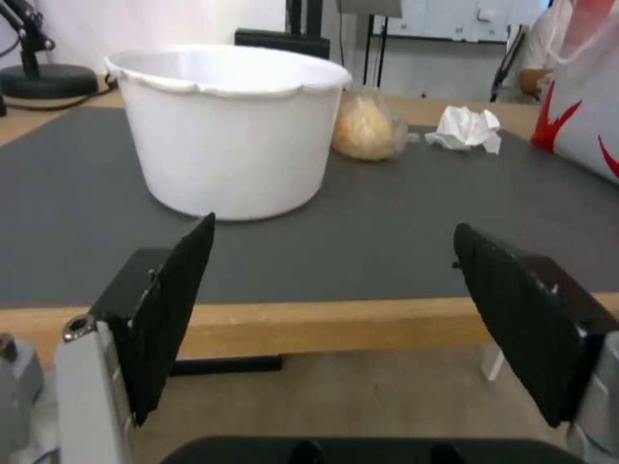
Input: Depth estimate for the crumpled white tissue located at <465, 129>, please.
Output: The distance between the lens and the crumpled white tissue located at <465, 129> is 48.1 cm.
Input: Is the spot at pixel <14, 321> more in the foreground than the spot at pixel <516, 40>? Return a boolean.
Output: True
Input: For my depth test, please say which of the spot at pixel <370, 214> and the spot at pixel <448, 21> is the farther object.
Output: Of the pair the spot at pixel <370, 214> and the spot at pixel <448, 21>, the one farther out is the spot at pixel <448, 21>.
Input: distance from camera to the spot at pixel <157, 212>?
Output: The distance between the camera and the spot at pixel <157, 212> comes out to 26.8 cm.
Input: Tell me which of the spot at pixel <548, 355> and the spot at pixel <576, 38> is more distant from the lens.
Output: Of the spot at pixel <548, 355> and the spot at pixel <576, 38>, the more distant from the viewpoint is the spot at pixel <576, 38>.
